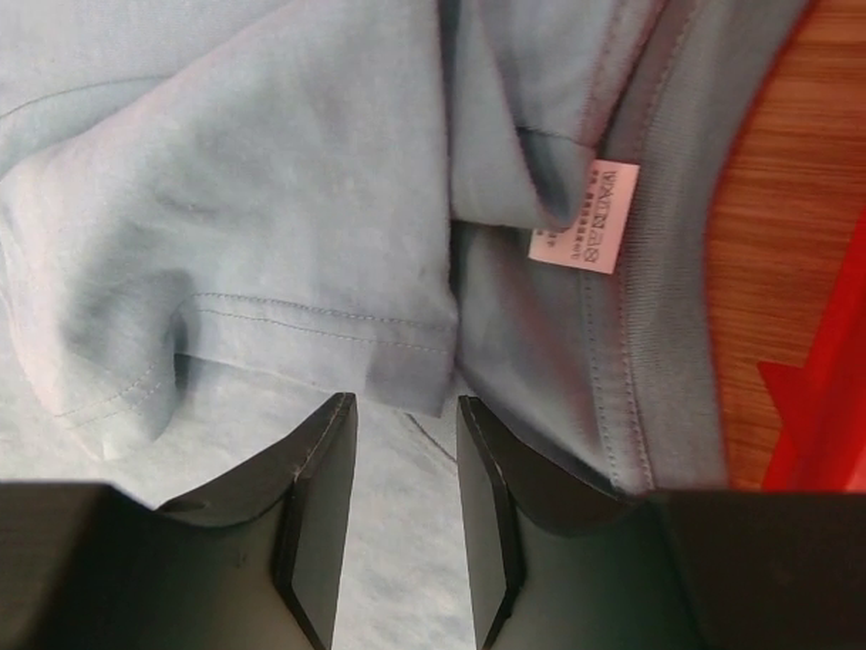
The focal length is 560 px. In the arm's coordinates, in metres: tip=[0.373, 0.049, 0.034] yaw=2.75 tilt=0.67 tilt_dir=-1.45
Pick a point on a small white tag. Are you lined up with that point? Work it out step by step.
Small white tag: pixel (589, 245)
Going straight down, the gripper lands at: (419, 391)
Error right in the picture ~ 0.043 m
Error up in the picture ~ 0.045 m
Picture right, in the arm's axes = (cos(yaw), sin(yaw)) = (cos(2.75), sin(2.75)) = (-0.924, 0.382)
Picture up, in the arm's axes = (-sin(yaw), cos(yaw)) = (-0.382, -0.924)
Move = error right * picture right + error up * picture up = 0.043 * (-0.924, 0.382) + 0.045 * (-0.382, -0.924) = (-0.057, -0.025) m
New position = tip + move = (0.373, 0.049) + (-0.057, -0.025) = (0.316, 0.024) m
Length of the move = sqrt((-0.057)**2 + (-0.025)**2) = 0.062 m
Lined up (within 0.02 m)? 0.062 >= 0.02, so no
